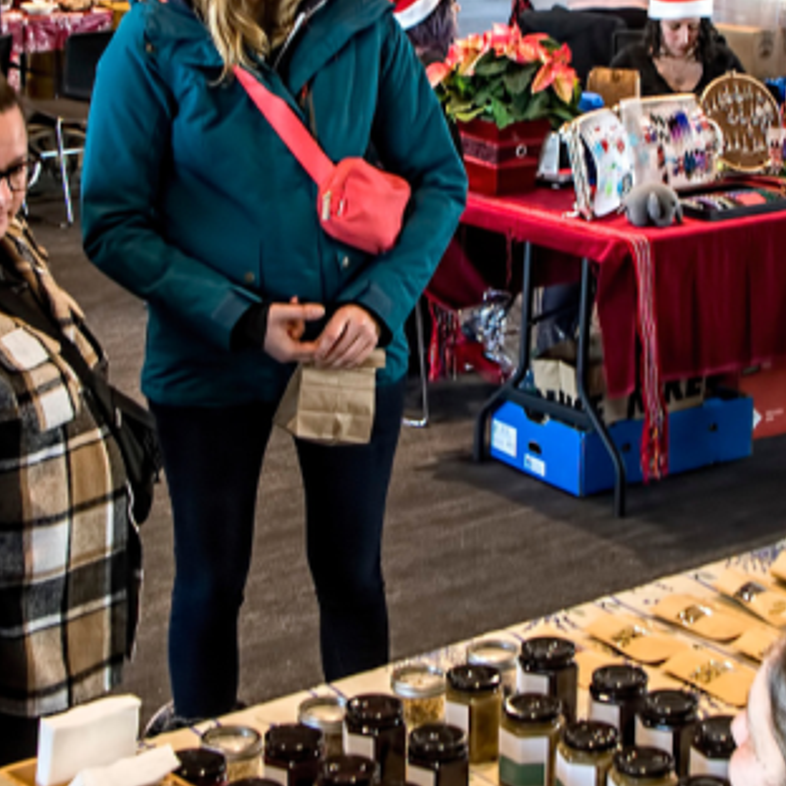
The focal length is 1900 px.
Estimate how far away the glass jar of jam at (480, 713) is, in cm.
193.8
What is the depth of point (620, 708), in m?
1.920
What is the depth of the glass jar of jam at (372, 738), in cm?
183.3
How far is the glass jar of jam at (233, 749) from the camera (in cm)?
183.6
